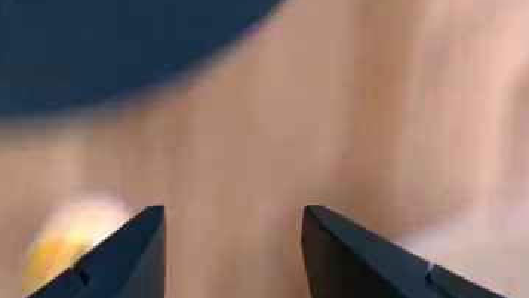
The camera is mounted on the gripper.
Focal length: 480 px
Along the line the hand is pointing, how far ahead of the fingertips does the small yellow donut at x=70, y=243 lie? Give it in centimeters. 11 centimeters
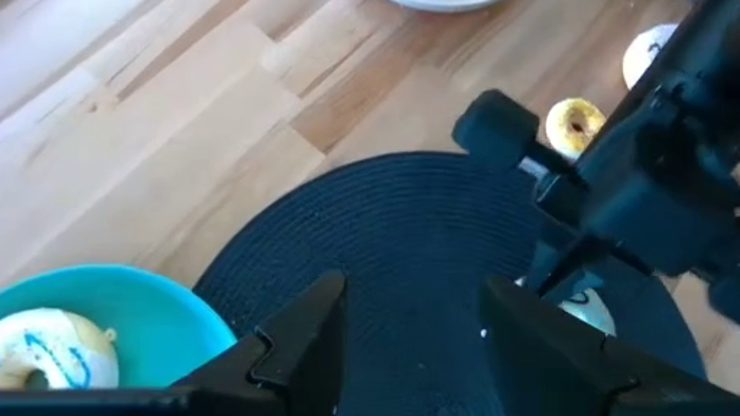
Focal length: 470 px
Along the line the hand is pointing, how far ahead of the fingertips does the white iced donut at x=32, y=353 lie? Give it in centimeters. 12 centimeters
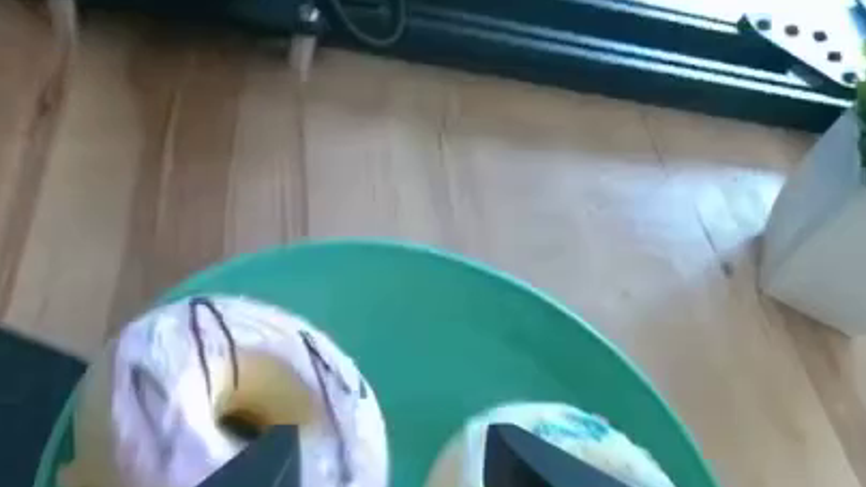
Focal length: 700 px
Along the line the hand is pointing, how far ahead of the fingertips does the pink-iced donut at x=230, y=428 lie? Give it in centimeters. 6 centimeters
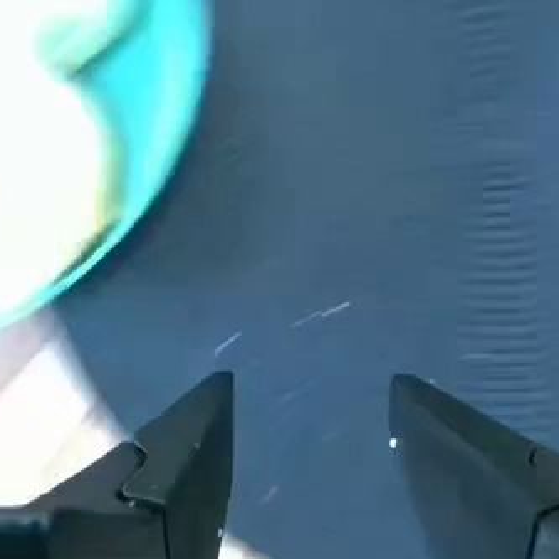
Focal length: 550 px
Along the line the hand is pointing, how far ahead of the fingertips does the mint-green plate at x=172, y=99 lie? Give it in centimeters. 12 centimeters
